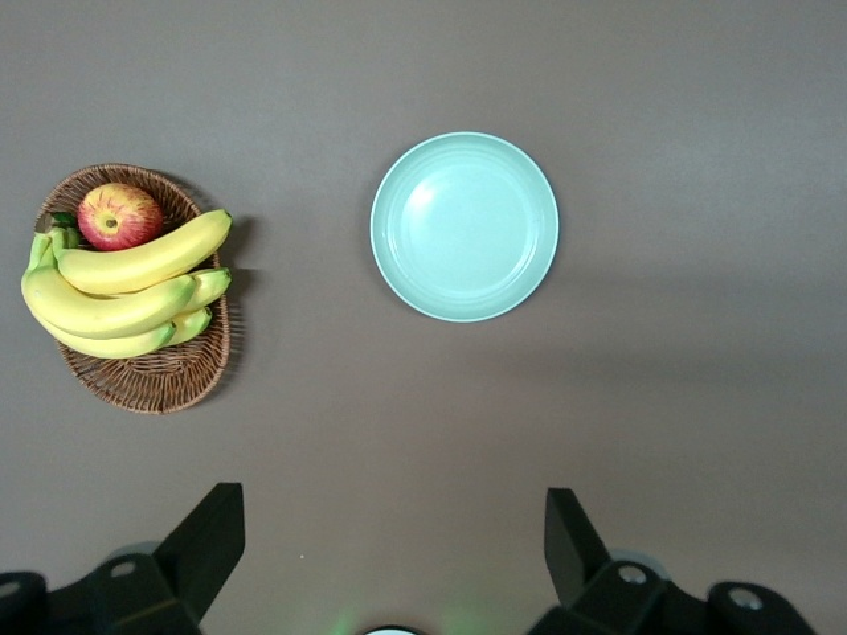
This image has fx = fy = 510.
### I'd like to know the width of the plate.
Approximately 19.9 cm

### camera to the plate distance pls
Approximately 55.9 cm

